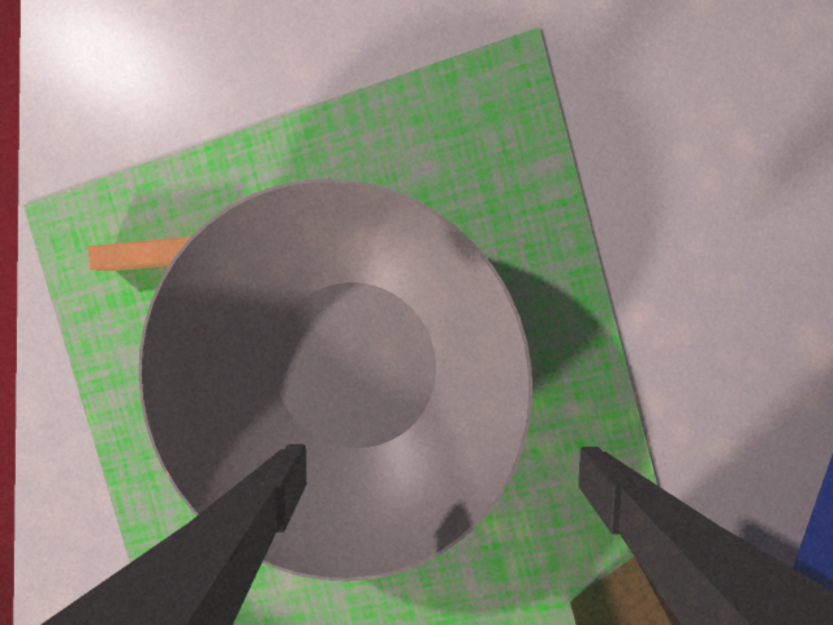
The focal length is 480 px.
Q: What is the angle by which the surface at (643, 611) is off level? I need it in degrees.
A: 90
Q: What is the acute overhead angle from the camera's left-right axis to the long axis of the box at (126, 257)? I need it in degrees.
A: 4
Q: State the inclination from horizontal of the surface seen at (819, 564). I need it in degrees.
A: 90
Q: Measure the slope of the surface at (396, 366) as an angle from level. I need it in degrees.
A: 0
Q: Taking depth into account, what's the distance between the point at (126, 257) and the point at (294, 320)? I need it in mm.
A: 85
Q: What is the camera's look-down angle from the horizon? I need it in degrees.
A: 81
